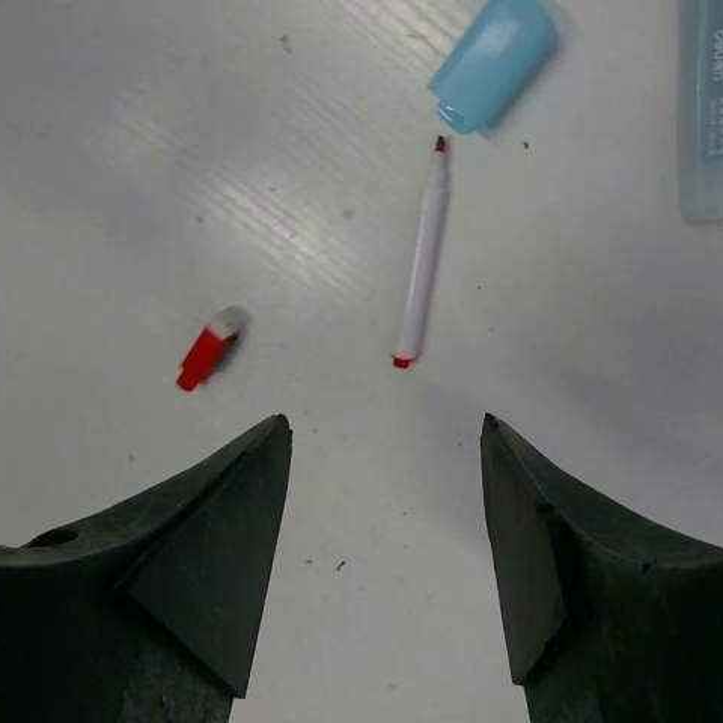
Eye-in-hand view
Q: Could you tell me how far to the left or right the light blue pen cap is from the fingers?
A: 3.8cm to the right
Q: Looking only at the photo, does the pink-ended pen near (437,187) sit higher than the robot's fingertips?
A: yes
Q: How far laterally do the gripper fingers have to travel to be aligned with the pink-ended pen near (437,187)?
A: 1.7cm to the right
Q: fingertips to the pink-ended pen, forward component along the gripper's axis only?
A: around 10.5cm
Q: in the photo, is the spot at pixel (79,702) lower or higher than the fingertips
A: lower
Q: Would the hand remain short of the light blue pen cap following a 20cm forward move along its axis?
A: no
